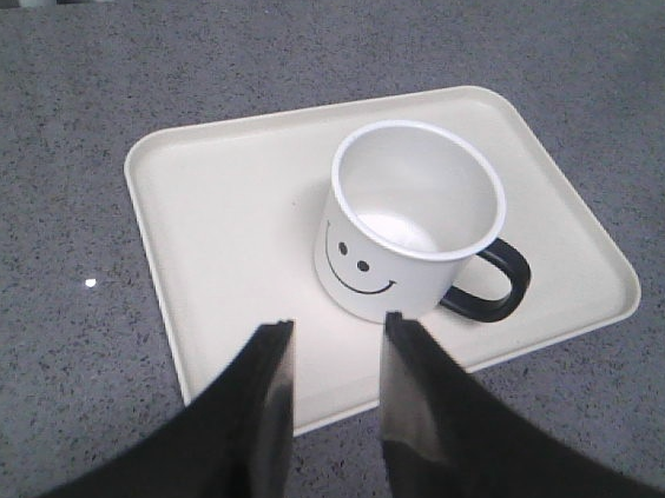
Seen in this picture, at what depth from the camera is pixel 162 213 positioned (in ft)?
1.196

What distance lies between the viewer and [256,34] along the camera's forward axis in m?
0.480

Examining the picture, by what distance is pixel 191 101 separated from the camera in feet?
1.392

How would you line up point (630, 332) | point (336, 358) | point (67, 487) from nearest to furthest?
point (67, 487) → point (336, 358) → point (630, 332)

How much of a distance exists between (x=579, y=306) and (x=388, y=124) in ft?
0.598

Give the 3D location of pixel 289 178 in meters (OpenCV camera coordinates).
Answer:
(-0.030, -0.049, 0.398)

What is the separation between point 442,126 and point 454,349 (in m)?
0.188

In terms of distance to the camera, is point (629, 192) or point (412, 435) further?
point (629, 192)

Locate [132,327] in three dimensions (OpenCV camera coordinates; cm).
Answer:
(-11.0, 4.3, 32.4)

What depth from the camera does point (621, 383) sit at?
0.360m

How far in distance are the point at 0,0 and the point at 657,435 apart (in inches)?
21.73

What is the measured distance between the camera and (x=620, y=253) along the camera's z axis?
0.397 meters

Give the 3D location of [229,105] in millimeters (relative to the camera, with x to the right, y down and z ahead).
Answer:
(-77, -108, 430)

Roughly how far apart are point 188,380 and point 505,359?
0.179 m

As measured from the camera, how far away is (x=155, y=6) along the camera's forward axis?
47.6 cm

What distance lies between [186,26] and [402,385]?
17.40 inches

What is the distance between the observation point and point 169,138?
0.388 meters

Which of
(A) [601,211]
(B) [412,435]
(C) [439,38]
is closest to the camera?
(B) [412,435]

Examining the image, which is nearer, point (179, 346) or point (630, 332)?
point (179, 346)

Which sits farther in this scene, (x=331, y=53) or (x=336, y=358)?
(x=331, y=53)

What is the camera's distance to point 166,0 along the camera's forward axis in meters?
0.483

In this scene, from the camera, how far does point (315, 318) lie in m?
0.342
